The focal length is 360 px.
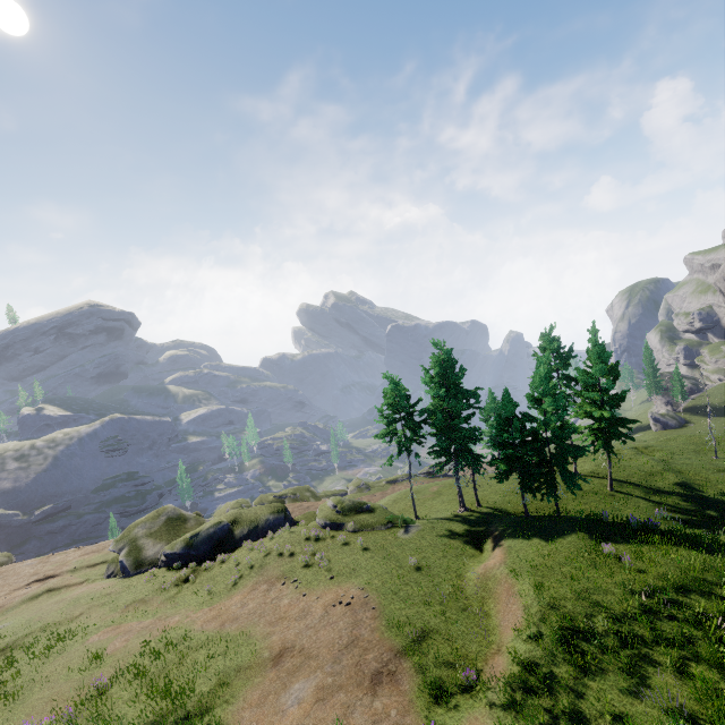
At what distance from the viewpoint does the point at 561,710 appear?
1165 centimetres

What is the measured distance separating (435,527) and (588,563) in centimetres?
1089

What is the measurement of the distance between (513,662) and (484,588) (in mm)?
5566

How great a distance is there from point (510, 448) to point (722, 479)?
19.3m

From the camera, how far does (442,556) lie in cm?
2292

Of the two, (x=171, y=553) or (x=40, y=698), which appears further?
(x=171, y=553)

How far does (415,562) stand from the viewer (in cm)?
2255

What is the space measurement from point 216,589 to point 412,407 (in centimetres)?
1952

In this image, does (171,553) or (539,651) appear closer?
(539,651)

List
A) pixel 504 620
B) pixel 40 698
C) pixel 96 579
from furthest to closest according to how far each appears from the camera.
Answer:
1. pixel 96 579
2. pixel 40 698
3. pixel 504 620

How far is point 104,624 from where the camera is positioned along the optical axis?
26031mm

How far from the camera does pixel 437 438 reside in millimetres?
27578

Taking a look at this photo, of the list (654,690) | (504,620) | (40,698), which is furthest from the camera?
(40,698)

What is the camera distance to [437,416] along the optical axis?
26688mm

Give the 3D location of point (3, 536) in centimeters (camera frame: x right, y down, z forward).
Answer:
(-7653, 3712, 7738)

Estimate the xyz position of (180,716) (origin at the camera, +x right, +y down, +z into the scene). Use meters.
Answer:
(-7.53, 14.66, 15.02)

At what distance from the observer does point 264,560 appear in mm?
27312

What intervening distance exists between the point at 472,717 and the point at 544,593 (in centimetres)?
611

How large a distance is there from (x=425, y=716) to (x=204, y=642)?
12938mm

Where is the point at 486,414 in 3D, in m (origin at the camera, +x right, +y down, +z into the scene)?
(16.16, 6.71, 47.22)

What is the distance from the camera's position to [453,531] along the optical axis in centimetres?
2559

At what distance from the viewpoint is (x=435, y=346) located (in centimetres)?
2811

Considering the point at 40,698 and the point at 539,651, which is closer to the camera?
the point at 539,651
